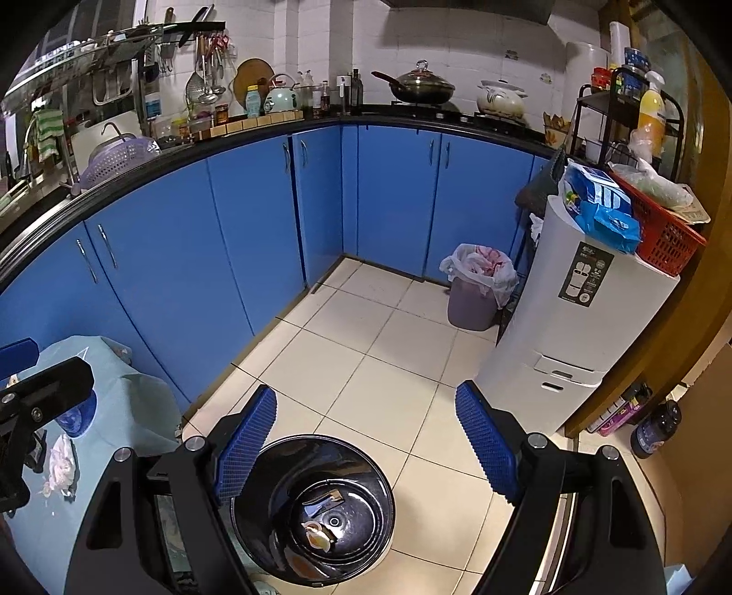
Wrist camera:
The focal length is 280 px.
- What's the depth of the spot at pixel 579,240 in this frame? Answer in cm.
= 38.0
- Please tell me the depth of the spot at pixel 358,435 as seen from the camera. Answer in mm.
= 811
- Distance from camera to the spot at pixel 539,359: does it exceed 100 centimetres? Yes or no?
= No.
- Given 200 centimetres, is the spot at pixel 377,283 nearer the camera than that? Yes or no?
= Yes.
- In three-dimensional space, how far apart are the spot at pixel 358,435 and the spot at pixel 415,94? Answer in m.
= 1.426
